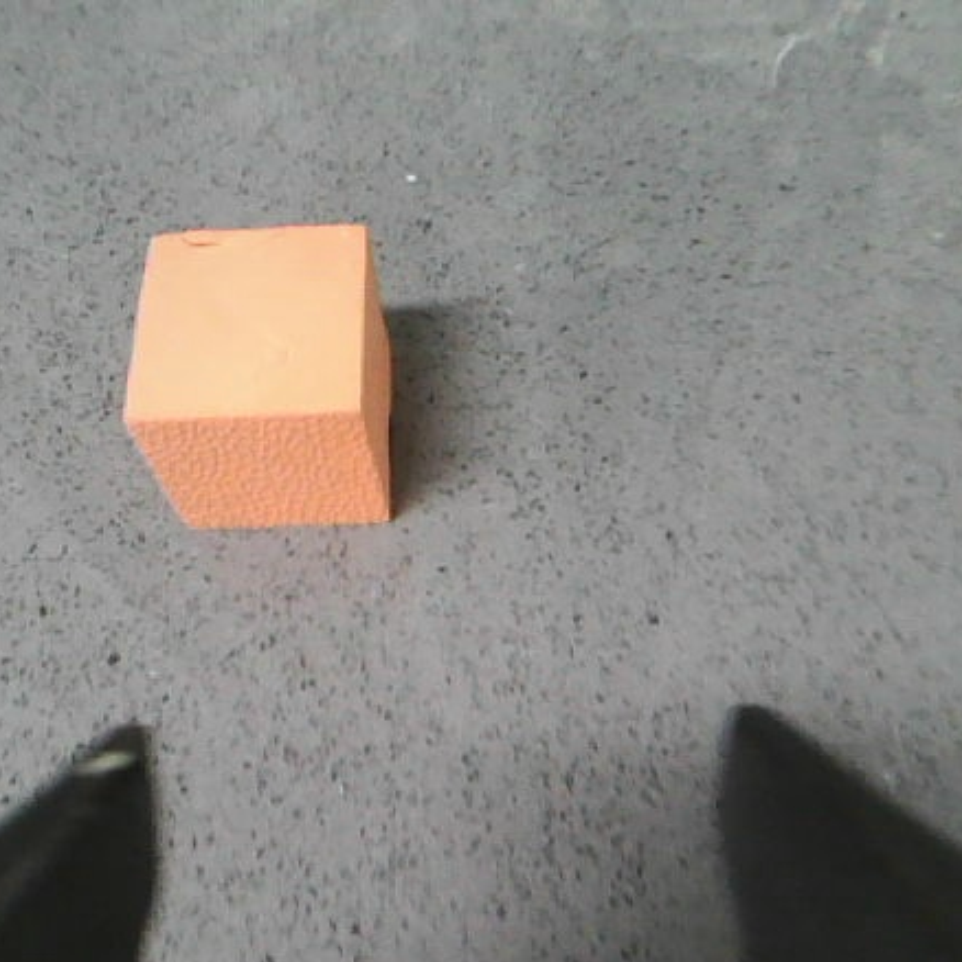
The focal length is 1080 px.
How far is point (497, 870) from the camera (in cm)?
26.7
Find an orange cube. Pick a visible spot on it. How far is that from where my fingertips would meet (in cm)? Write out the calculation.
Where the fingertips would meet: pixel (464, 798), depth ~ 11.7 cm
Orange cube: pixel (260, 361), depth ~ 27.4 cm
Ahead = object depth - fingertip depth = 27.4 - 11.7 = 15.7 cm
Right of the fingertips ~ -4.8 cm
Down from the fingertips ~ -6.8 cm
Total distance = sqrt(ahead**2 + right**2 + down**2) = sqrt(15.7**2 + (-4.8)**2 + (-6.8)**2) = 17.8 cm
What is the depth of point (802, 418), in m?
0.33
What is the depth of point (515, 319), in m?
0.35
